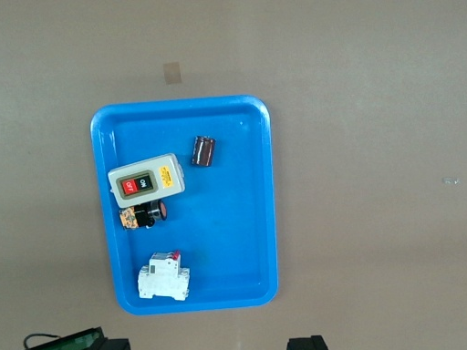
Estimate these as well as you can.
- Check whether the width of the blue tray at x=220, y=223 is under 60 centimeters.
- yes
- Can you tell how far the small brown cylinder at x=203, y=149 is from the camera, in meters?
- 0.529 meters
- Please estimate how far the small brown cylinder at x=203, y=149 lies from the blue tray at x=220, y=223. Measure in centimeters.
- 12.4 centimeters
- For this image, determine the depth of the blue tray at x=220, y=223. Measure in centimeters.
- 58.0 centimeters
